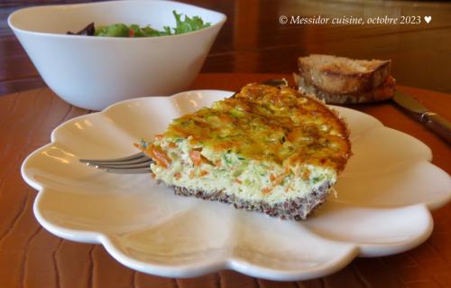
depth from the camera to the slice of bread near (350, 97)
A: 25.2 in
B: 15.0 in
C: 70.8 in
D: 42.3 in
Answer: A
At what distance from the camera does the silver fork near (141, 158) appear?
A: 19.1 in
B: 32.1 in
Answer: A
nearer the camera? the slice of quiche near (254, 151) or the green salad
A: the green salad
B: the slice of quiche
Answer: B
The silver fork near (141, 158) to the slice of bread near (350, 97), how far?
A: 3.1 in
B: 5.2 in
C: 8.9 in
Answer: C
